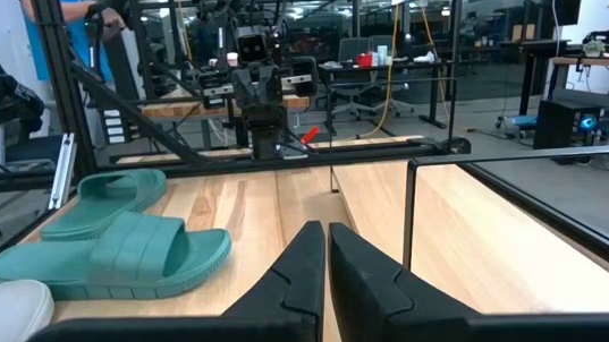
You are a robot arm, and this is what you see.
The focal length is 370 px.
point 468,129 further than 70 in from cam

yes

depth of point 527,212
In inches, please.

20.8 in.

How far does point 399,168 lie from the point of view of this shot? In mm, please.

Roughly 605 mm from the viewpoint.

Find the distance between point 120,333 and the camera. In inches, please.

1.4 in from the camera.

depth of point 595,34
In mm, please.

That's 3400 mm.

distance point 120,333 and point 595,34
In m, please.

About 4.491 m, straight-line.

